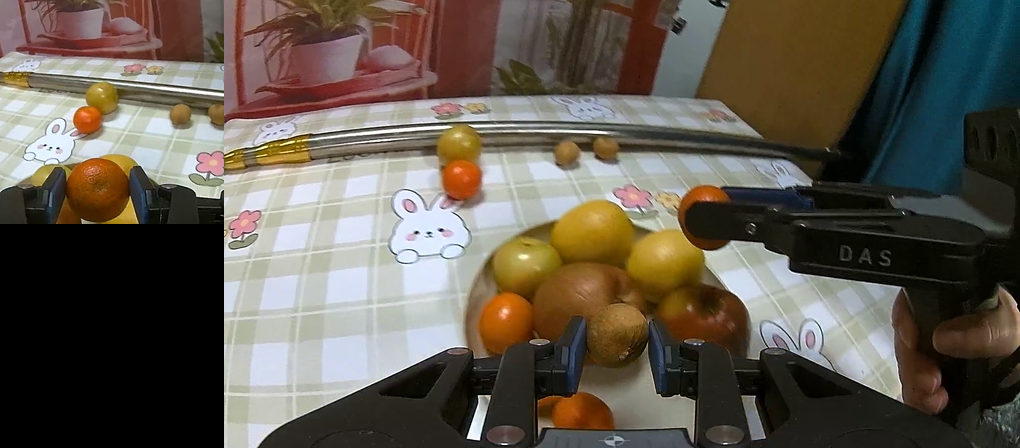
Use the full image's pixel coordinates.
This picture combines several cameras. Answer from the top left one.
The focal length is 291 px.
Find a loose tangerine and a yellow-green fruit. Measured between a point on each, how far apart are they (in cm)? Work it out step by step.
Loose tangerine: pixel (87, 118), depth ≈ 39.8 cm
Yellow-green fruit: pixel (102, 98), depth ≈ 42.0 cm
Offset in the image plane ≈ 3.5 cm
Depth offset = 42.0 - 39.8 = 2.2 cm
Distance = √(offset in the image plane² + depth offset²) = √(3.5² + 2.2²) = 4.1 cm
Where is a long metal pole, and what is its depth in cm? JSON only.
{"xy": [188, 91], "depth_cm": 40.6}
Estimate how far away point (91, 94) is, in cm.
42.7
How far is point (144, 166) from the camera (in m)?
0.336
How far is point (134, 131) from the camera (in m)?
0.395
